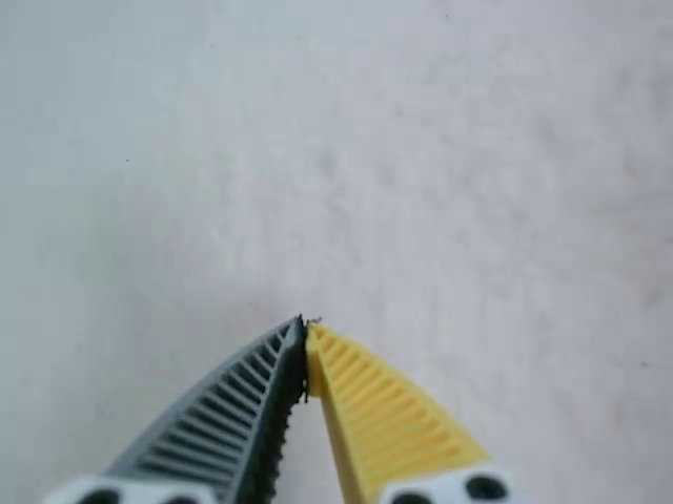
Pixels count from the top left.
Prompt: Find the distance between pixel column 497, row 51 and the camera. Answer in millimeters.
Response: 190 mm.

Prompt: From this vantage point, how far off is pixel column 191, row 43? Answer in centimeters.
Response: 23.4 cm.

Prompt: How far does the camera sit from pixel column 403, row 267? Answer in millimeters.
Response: 169 mm.

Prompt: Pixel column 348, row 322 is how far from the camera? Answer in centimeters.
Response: 16.7 cm.

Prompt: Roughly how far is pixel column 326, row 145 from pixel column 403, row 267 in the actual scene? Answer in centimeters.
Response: 6.2 cm.

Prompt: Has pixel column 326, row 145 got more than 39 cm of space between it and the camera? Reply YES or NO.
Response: NO.

